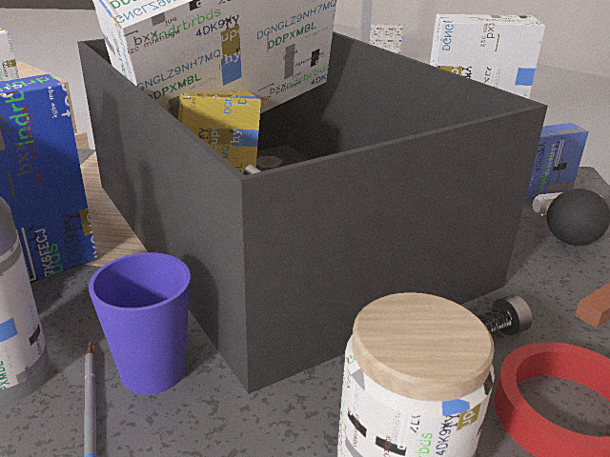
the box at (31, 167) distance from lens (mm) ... 485
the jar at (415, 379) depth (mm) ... 293
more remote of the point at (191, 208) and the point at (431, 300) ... point at (191, 208)
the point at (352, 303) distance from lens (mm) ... 439
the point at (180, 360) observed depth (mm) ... 421
